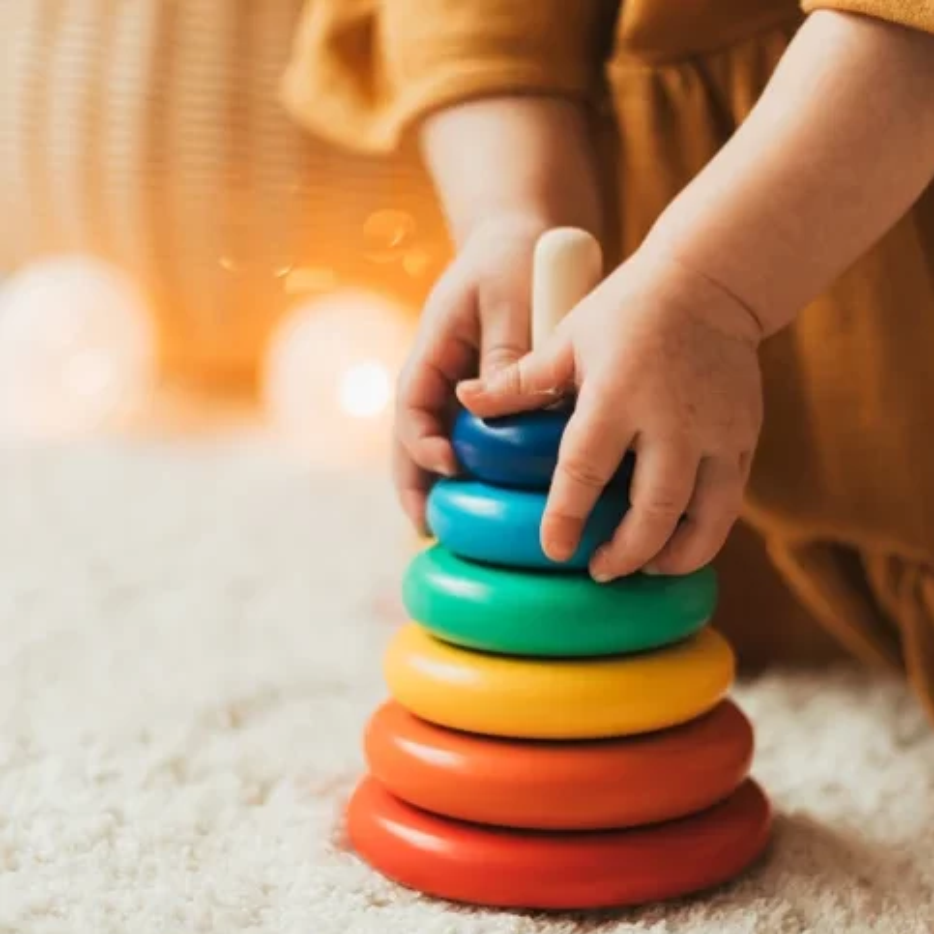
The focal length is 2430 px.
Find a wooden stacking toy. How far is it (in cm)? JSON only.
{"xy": [552, 695], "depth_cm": 68.1}
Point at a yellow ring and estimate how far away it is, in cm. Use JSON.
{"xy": [557, 687], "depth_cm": 68.2}
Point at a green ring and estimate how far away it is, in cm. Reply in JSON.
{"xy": [554, 608], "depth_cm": 68.3}
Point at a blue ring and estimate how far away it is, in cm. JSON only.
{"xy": [511, 525], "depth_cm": 68.7}
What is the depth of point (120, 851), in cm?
71.2
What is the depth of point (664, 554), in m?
0.694
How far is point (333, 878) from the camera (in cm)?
70.2
